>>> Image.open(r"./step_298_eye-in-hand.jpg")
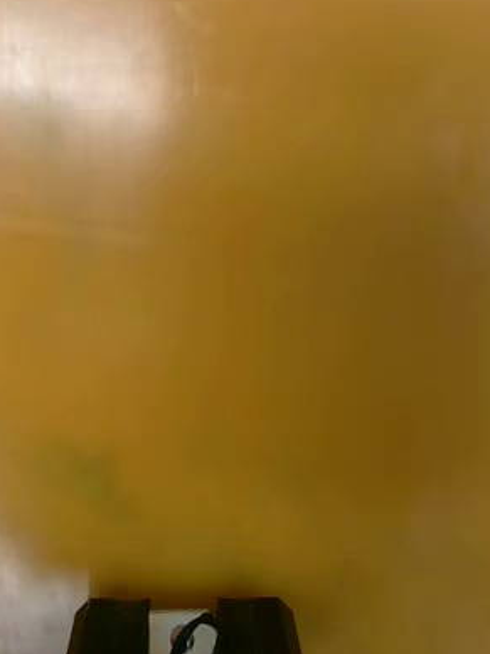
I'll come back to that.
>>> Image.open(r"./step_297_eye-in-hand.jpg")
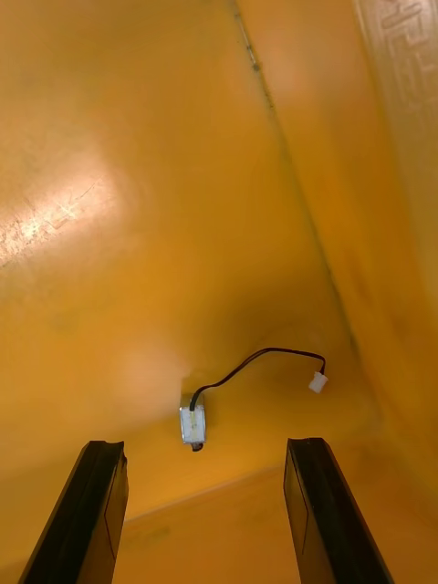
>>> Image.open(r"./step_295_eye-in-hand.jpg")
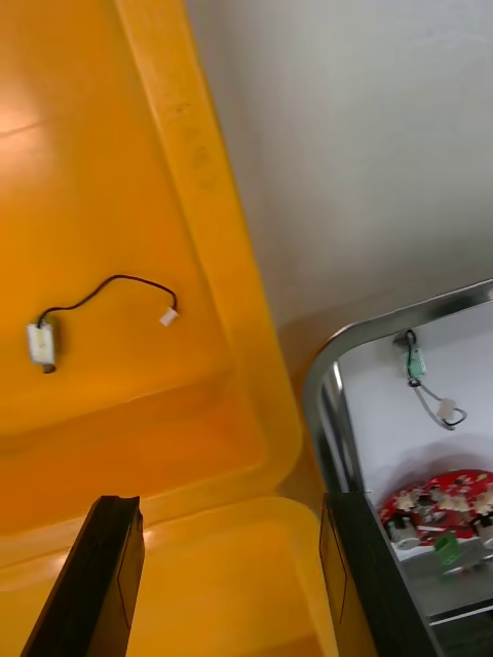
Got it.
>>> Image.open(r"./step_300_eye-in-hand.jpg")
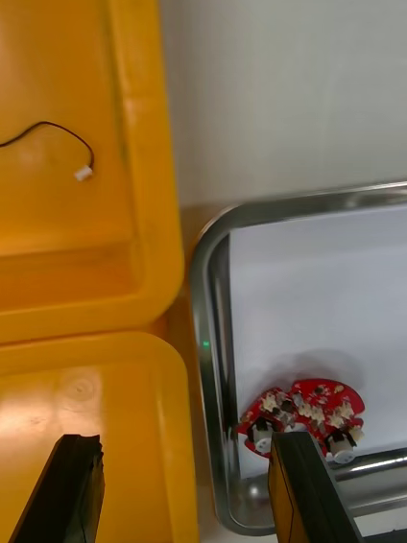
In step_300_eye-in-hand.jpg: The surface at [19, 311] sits 159 mm from the camera.
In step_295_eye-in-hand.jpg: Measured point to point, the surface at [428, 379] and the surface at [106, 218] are 194 mm apart.
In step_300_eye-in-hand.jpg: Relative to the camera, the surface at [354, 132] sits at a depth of 220 mm.
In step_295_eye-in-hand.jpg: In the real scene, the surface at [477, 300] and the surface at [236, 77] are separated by 142 mm, point to point.
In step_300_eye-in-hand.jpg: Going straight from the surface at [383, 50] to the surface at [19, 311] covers 230 mm.
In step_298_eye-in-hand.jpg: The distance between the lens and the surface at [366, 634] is 105 mm.
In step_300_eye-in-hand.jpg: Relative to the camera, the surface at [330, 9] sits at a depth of 195 mm.
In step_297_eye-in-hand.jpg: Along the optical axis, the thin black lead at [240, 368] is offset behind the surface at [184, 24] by 43 mm.
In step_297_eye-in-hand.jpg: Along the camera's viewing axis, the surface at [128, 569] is 173 mm out.
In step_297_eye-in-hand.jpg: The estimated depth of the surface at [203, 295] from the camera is 154 mm.
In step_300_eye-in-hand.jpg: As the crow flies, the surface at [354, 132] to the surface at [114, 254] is 156 mm.
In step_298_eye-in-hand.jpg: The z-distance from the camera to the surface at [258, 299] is 90 mm.
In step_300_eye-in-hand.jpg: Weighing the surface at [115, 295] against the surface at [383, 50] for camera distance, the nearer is the surface at [115, 295].
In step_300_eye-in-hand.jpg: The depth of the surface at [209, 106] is 203 mm.
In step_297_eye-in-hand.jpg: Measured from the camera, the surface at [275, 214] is 144 mm away.
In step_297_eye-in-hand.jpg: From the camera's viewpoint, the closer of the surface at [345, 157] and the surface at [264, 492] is the surface at [345, 157].
